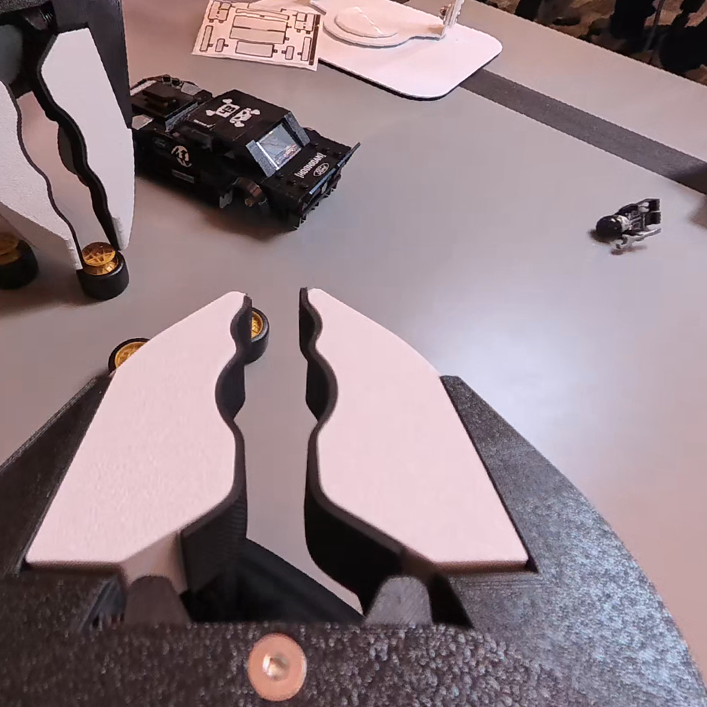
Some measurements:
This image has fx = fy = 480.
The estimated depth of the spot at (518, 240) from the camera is 30.9cm.
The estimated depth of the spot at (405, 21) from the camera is 46.7cm.
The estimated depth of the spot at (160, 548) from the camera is 6.3cm.
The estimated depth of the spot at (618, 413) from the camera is 24.6cm.
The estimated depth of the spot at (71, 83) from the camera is 17.7cm.
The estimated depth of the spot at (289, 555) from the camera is 17.7cm.
